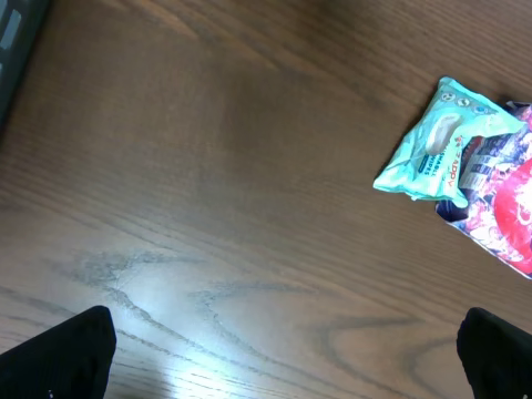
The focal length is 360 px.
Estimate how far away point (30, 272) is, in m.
0.29
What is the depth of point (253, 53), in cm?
32.1
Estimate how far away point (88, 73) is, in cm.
29.7
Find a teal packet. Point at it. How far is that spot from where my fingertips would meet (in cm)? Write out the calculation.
Where the fingertips would meet: pixel (282, 327), depth ≈ 9.5 cm
Teal packet: pixel (462, 116), depth ≈ 30.6 cm
Ahead = object depth − fingertip depth = 30.6 − 9.5 = 21.1 cm
Right of the fingertips ≈ 15.2 cm
Down from the fingertips ≈ -10.5 cm
Total distance = √(ahead² + right² + down²) = √(21.1² + 15.2² + (-10.5)²) = 28.0 cm
